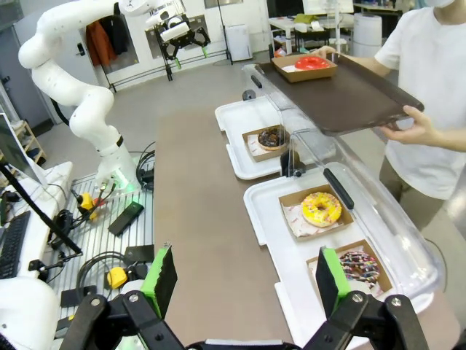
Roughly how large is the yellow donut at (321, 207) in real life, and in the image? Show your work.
True span ≈ 9.2 cm
Edge pixels: (302, 210), (341, 210)
Span in pixels = 341 - 302 = 39 px
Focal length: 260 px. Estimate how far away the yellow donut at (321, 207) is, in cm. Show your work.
Depth = focal length × true span / span in pixels = 260 × 9.2 / 39 = 61.3 cm
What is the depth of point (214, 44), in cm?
382.2
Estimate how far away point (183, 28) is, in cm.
62.1
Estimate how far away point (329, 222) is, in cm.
56.5
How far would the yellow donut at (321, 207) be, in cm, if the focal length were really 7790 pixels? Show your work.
Depth = focal length × true span / span in pixels = 7790 × 9.2 / 39 = 1837.6 cm
